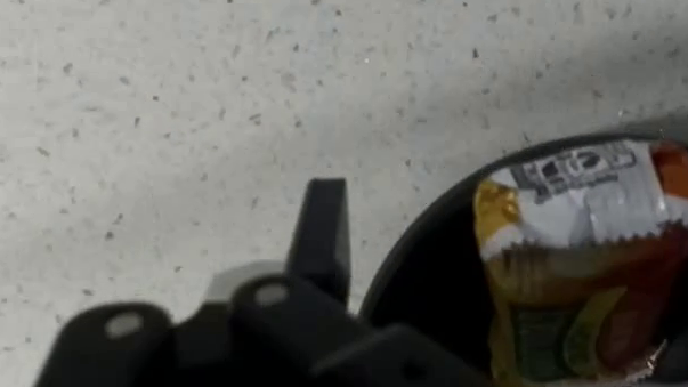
Query: Point x=417, y=226 is less than 300 mm from camera, true?
Result: Yep.
Query: Checking: how far is point x=26, y=47 from my camera right now? I need it in millimeters. Roughly is fine. Use a full sentence.
Result: From the lens, point x=26, y=47 is about 237 mm away.
Query: Determine the distance from point x=615, y=102 to point x=26, y=47. I need it in millimeters. Roughly is fine. Use a full sentence.
Result: Measured point to point, point x=615, y=102 and point x=26, y=47 are 165 mm apart.
Query: Is the separation between point x=660, y=32 and the camera under 100 mm?
Result: Nope.
